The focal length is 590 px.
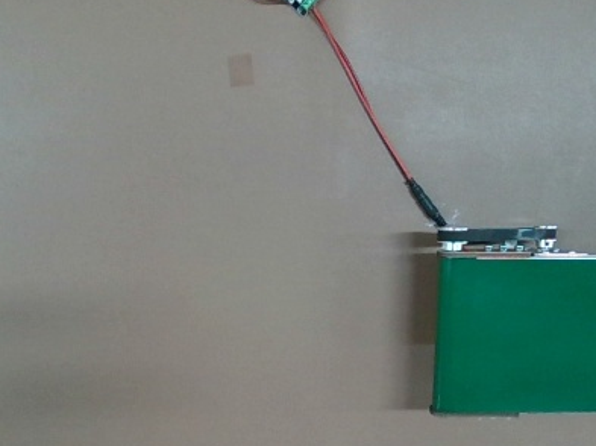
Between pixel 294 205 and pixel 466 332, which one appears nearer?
pixel 466 332

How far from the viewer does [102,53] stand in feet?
1.901

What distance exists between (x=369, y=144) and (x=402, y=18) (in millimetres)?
124

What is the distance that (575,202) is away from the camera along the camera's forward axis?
2.059 feet

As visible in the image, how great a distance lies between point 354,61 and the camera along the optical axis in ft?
1.969

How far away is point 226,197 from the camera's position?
59.8cm

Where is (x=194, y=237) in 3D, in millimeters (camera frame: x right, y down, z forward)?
(-106, 15, 597)

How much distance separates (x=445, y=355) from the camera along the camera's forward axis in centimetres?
55.6

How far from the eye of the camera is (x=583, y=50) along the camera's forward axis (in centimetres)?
61.8

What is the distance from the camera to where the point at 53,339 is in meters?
0.591

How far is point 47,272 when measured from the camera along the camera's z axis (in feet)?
1.924

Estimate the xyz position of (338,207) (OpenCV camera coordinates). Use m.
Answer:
(0.040, -0.015, 0.608)

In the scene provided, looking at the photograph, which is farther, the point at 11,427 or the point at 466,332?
the point at 11,427

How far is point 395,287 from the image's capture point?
618mm

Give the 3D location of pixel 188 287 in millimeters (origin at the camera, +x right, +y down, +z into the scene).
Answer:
(-114, 67, 600)

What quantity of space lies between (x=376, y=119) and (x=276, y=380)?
0.942 feet

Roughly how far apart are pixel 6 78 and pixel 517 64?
50.5 cm

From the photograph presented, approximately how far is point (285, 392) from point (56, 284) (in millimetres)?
266

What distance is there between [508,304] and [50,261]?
0.452m

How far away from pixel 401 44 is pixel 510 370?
0.331 m

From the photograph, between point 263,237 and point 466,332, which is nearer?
point 466,332
